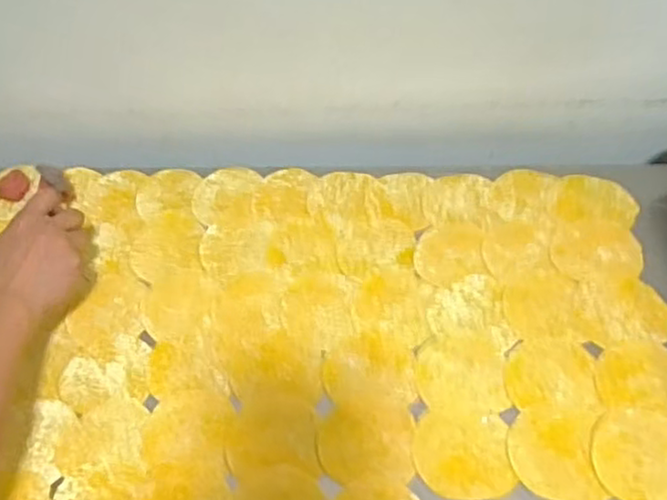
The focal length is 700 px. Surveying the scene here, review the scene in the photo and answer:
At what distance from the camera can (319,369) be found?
2.072 ft

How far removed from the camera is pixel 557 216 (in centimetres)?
73.0

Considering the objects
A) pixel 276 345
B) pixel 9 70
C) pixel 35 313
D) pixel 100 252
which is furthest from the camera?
pixel 9 70

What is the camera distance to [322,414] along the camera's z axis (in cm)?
60.4

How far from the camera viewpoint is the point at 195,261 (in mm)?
709

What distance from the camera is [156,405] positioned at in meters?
0.61

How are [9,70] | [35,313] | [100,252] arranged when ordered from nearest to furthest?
[35,313], [100,252], [9,70]

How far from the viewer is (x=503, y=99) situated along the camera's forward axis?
775 mm

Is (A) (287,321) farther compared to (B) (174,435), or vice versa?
(A) (287,321)

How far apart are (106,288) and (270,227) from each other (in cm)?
17.7

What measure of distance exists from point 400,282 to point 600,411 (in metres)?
0.20

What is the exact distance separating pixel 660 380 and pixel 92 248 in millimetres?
547

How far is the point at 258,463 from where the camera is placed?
1.900ft

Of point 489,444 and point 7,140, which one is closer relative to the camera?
point 489,444

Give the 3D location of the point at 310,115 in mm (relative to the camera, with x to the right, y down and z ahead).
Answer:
(-26, -151, 786)

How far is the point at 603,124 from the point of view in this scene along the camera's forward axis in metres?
0.79

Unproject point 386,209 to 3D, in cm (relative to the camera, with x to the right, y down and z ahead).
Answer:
(5.5, -4.3, 74.0)

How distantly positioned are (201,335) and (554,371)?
0.32m

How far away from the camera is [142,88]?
78.1 cm

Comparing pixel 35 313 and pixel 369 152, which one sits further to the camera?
pixel 369 152

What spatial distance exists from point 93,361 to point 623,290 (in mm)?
494

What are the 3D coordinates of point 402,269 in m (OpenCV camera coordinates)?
(0.067, 0.019, 0.692)

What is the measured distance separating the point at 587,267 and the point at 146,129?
1.623 ft
